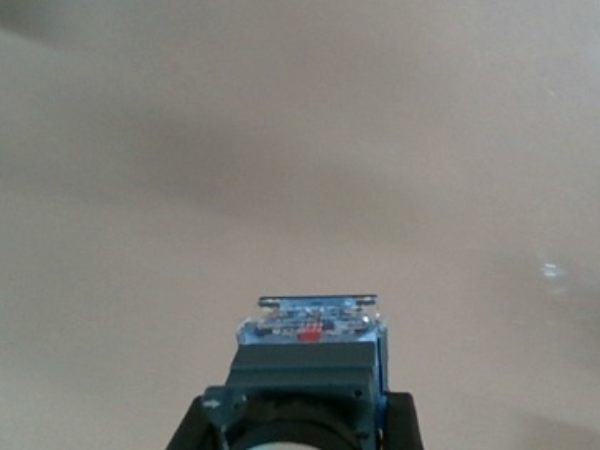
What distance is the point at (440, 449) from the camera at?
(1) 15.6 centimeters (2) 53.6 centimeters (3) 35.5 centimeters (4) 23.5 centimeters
3
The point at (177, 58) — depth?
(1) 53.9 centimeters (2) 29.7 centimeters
2
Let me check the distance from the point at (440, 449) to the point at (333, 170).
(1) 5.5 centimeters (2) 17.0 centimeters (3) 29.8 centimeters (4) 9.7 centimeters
2
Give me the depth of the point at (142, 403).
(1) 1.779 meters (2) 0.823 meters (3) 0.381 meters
3
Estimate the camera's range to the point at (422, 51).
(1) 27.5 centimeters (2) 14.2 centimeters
1
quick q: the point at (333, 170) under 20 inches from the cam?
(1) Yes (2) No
1
